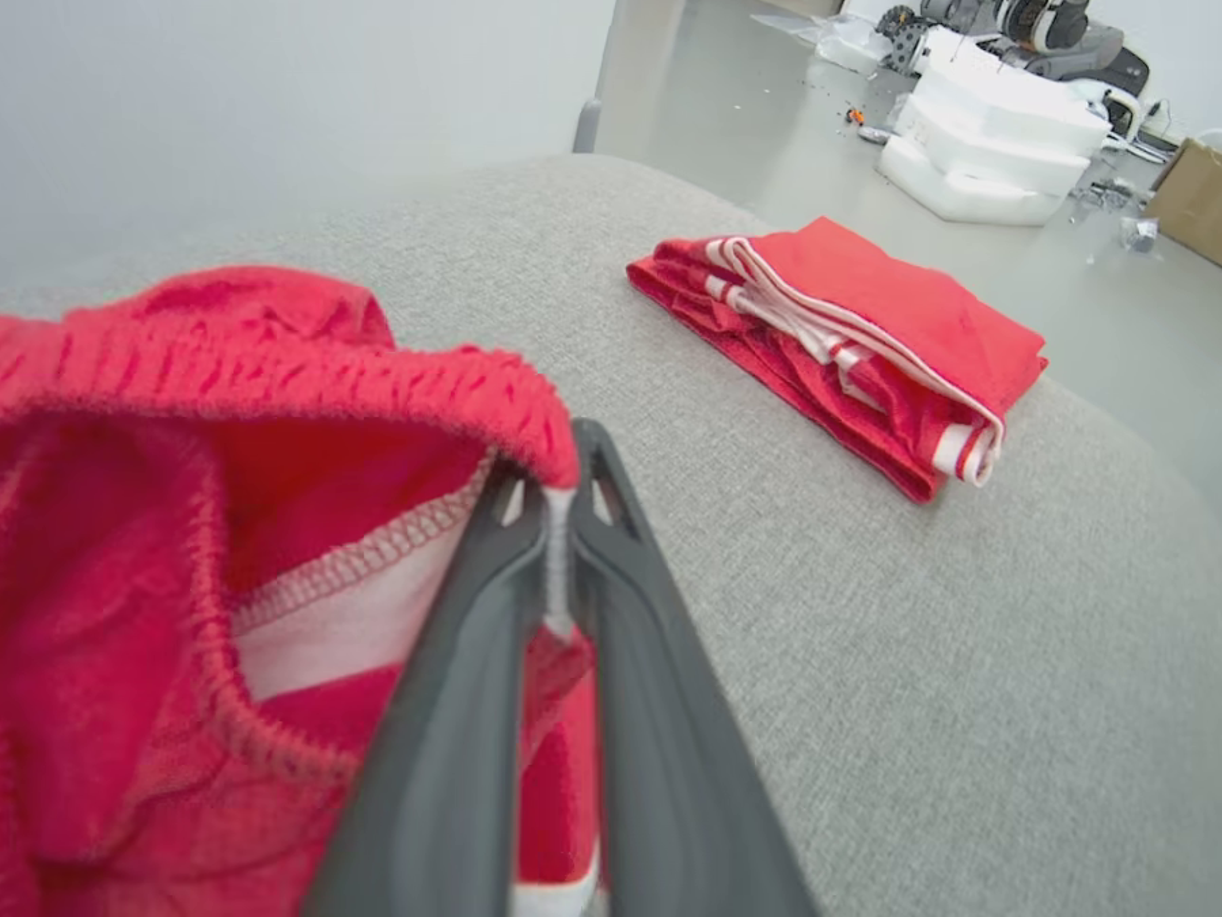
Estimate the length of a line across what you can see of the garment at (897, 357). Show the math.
Physical span ≈ 13.1 cm
Opposite edges: (739, 236), (1002, 438)
Apparent span = √((1002 − 739)² + (438 − 236)²) = 332 px
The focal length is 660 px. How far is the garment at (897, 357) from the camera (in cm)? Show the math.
Distance = focal length × physical span ÷ apparent span = 660 × 13.1 ÷ 332 = 26.0 cm
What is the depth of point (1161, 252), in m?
1.75
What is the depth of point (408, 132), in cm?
77.3
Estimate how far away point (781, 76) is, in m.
2.52
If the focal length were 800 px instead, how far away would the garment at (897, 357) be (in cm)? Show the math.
Distance = focal length × physical span ÷ apparent span = 800 × 13.1 ÷ 332 = 31.6 cm
